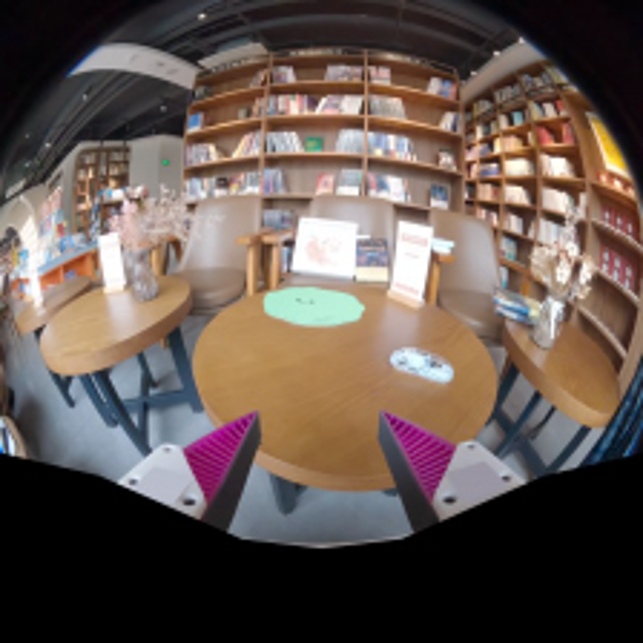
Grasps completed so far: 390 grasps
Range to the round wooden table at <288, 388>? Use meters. 0.363 metres
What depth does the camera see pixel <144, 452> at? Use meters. 0.606 metres
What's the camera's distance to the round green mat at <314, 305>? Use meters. 0.624 metres
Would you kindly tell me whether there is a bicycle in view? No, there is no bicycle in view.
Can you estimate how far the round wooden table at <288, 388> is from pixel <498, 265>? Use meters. 1.377 metres
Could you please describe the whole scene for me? Several wooden tables with padded chairs stand in front of tall shelves filled with books. The nearest table holds a green mat, a small patterned oval item and some upright cards, while vases of dried-looking flowers stand on the tables to either side. Two gripper fingers with magenta ridged inner faces reach in from the bottom.
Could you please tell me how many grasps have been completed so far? So far, 390 grasps have been completed.
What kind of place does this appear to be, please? It appears to be a seating area in a bookshop or library.
